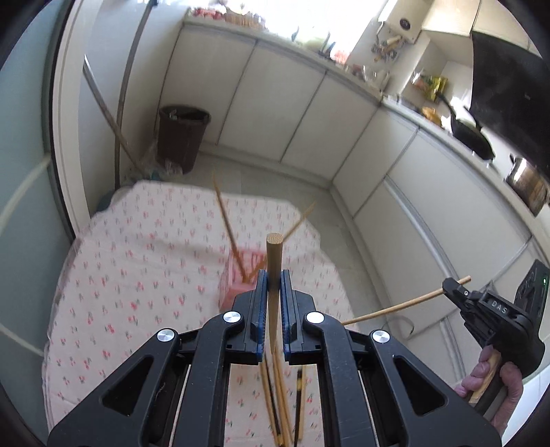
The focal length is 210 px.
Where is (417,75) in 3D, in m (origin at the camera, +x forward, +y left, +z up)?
(0.993, -1.049, 1.093)

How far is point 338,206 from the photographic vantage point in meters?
1.36

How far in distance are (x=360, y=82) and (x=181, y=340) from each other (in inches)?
51.58

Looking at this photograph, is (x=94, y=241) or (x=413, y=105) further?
(x=413, y=105)

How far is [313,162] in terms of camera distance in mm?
1312

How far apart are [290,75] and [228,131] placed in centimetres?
46.5

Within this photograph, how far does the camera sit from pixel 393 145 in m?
0.92

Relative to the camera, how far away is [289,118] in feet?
3.54

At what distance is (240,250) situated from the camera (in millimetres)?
335

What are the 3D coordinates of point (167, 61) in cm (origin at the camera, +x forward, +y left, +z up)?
(71.4, 53.1, 81.2)

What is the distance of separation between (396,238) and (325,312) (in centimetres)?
62.2

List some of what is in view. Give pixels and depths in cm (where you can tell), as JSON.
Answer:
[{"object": "wooden chopstick", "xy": [273, 250]}, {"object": "cherry-print table", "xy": [138, 274], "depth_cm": 31.7}, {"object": "brown bin", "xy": [182, 138], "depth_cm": 80.8}, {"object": "pink basket", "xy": [236, 275]}]

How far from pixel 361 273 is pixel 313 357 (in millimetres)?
1038

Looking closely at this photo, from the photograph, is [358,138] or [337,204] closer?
[358,138]

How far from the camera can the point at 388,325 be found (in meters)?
0.78

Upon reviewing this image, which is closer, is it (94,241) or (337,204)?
(94,241)

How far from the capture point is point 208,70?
2.689ft

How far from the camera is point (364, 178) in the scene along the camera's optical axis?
1.11 meters
